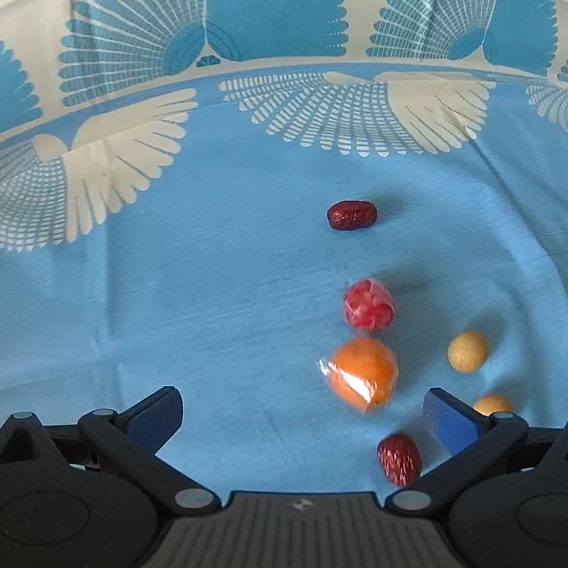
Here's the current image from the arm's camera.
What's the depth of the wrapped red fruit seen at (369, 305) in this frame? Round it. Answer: 8 inches
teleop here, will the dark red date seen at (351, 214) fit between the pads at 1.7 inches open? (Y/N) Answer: Y
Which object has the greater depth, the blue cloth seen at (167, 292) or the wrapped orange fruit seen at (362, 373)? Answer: the blue cloth
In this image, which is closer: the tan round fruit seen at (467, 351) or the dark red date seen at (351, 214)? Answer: the tan round fruit
